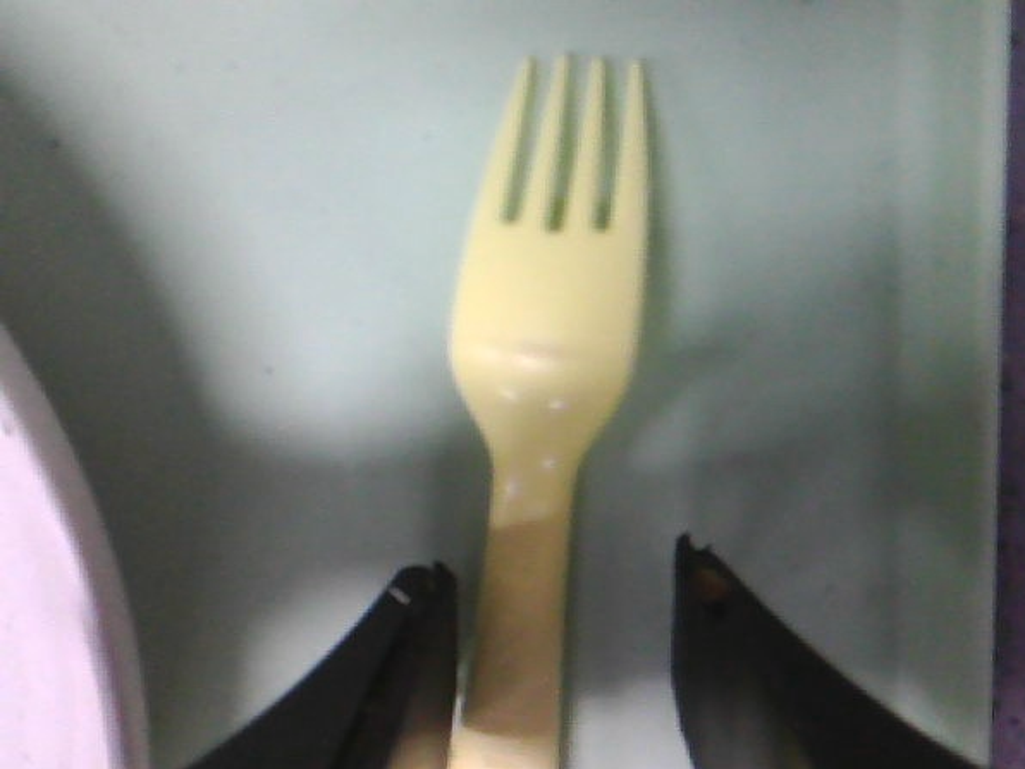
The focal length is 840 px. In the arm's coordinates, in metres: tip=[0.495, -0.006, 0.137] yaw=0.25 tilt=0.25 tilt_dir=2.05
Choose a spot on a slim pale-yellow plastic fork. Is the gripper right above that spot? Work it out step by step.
Slim pale-yellow plastic fork: at (547, 432)
Going straight down, the gripper lands at: (568, 608)
Offset right in the image: about -0.003 m
Offset up in the image: about 0.025 m
Image right, in the arm's axes = (cos(yaw), sin(yaw)) = (cos(0.25), sin(0.25)) = (0.969, 0.247)
Image up, in the arm's axes = (-sin(yaw), cos(yaw)) = (-0.247, 0.969)
Move = offset right * image right + offset up * image up = -0.003 * (0.969, 0.247) + 0.025 * (-0.247, 0.969) = (-0.009, 0.023) m
New position = tip + move = (0.495, -0.006) + (-0.009, 0.023) = (0.486, 0.017) m
Length of the move = sqrt((-0.009)^2 + 0.023^2) = 0.025 m
Lined up (within 0.02 m)? 0.025 >= 0.02, so no
